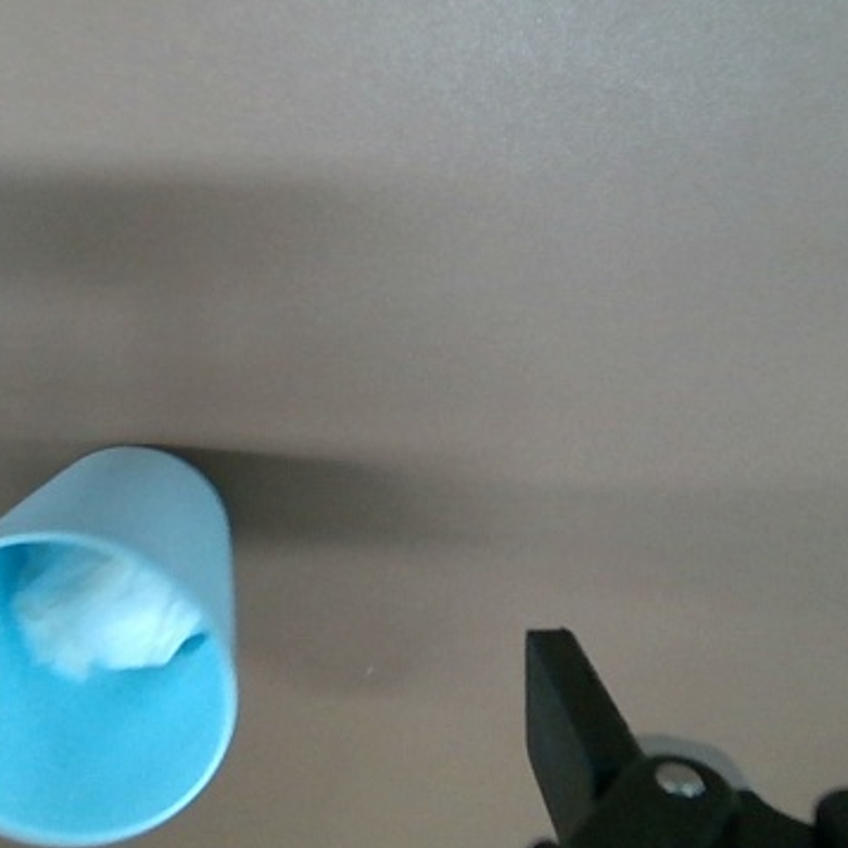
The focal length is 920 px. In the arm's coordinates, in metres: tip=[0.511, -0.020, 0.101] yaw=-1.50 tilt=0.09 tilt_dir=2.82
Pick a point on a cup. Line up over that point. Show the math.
Cup: pixel (100, 756)
Spot straight below the gripper: (291, 437)
Offset right in the picture ≈ -0.047 m
Offset up in the picture ≈ -0.065 m
Picture right, in the arm's axes = (cos(yaw), sin(yaw)) = (cos(-1.50), sin(-1.50)) = (0.071, -0.997)
Picture up, in the arm's axes = (-sin(yaw), cos(yaw)) = (0.997, 0.071)
Move = offset right × picture right + offset up × picture up = -0.047 × (0.071, -0.997) + (-0.065) × (0.997, 0.071) = (-0.068, 0.042) m
Target = tip + move = (0.511, -0.020) + (-0.068, 0.042) = (0.443, 0.022) m
Length of the move = √((-0.068)² + 0.042²) = 0.080 m
Lined up before moving (within 0.02 m)? 0.080 ≥ 0.02, so no
